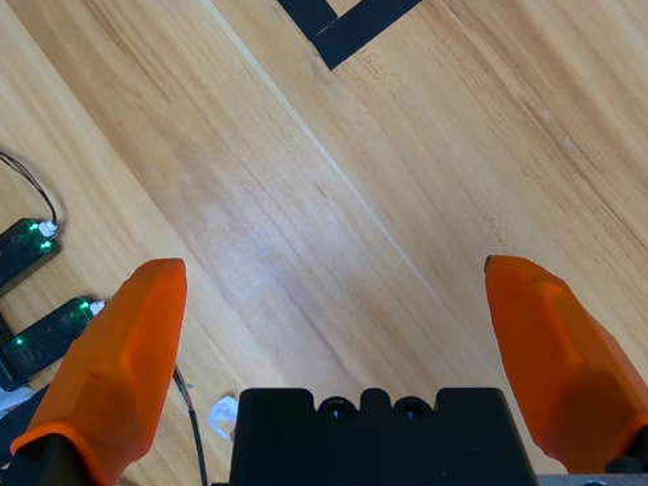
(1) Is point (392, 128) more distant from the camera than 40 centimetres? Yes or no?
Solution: No
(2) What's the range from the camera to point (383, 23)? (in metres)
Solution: 0.273 metres
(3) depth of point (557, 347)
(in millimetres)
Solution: 107 millimetres
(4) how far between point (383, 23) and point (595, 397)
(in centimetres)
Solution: 22.6 centimetres
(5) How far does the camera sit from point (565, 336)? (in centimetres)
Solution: 10.7 centimetres
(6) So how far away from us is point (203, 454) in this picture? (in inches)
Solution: 11.1 inches
